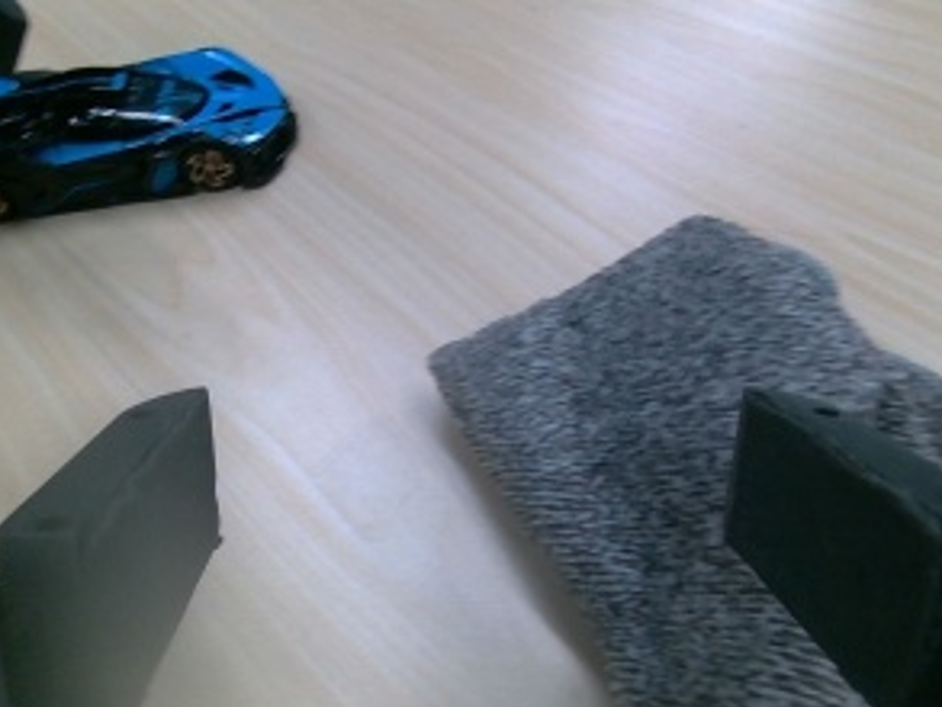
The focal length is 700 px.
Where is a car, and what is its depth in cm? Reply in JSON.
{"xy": [33, 143], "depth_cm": 26.4}
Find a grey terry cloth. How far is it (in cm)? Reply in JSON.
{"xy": [593, 387], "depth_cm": 18.0}
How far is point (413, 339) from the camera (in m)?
0.229
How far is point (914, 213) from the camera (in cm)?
24.3
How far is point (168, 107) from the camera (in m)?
0.273
